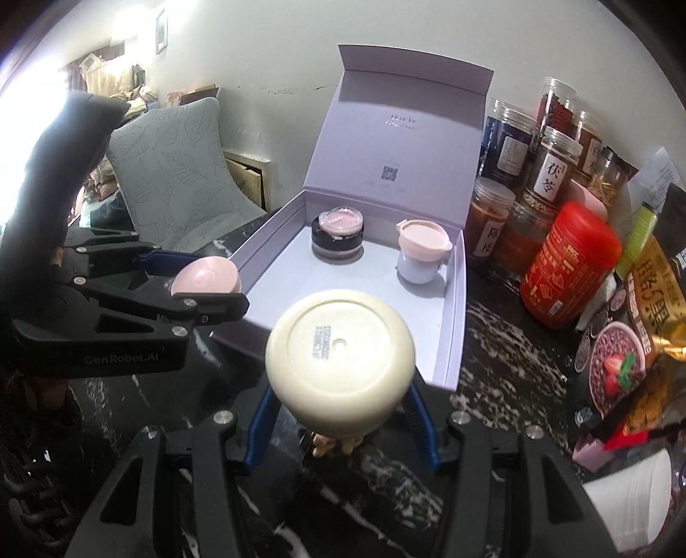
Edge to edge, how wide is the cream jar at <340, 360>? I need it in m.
0.049 m
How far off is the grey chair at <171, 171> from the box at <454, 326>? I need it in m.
0.881 m
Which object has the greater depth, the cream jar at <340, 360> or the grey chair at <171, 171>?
the grey chair
